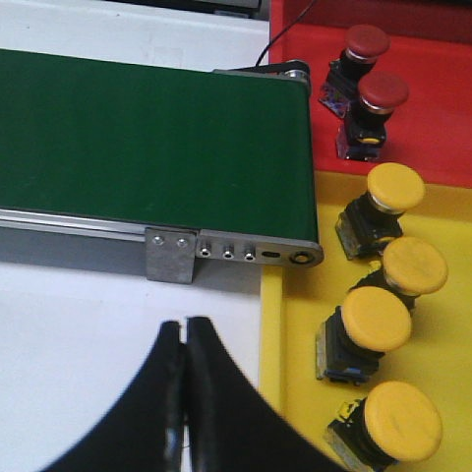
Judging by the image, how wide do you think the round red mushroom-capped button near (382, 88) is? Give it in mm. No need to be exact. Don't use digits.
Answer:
thirty-eight millimetres
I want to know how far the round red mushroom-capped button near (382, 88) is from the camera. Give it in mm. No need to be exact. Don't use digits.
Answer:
three hundred seventy-four millimetres
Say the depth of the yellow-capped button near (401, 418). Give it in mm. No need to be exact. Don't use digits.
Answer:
two hundred forty-one millimetres
